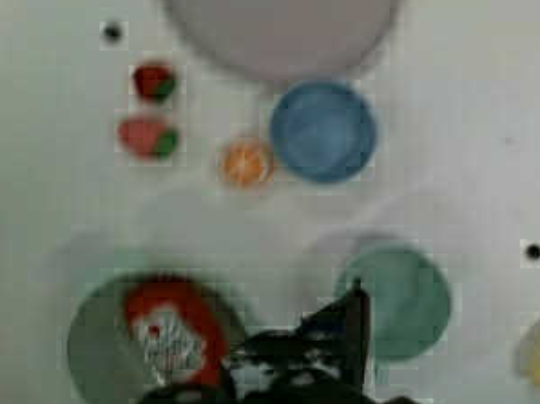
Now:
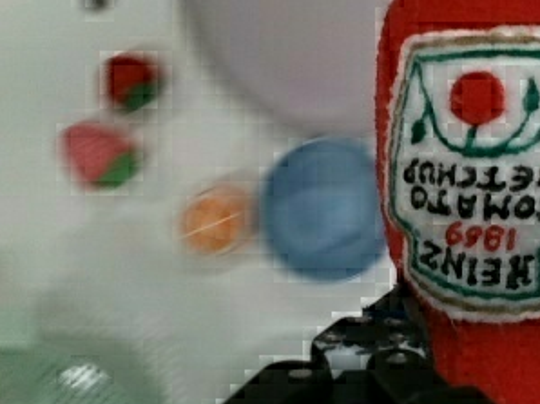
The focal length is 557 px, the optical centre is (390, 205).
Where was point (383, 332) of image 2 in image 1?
on the gripper
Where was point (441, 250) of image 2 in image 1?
moved
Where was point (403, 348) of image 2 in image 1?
on the gripper
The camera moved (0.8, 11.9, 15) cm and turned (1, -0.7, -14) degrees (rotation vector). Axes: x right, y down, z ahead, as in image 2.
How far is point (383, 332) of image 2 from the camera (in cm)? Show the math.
Same point in image 1: it moves with the camera, so can't triangulate
Depth by eye ≈ 12.3 cm
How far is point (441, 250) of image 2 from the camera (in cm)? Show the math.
Same point in image 1: it moved, so can't triangulate
Depth by eye ≈ 13.4 cm
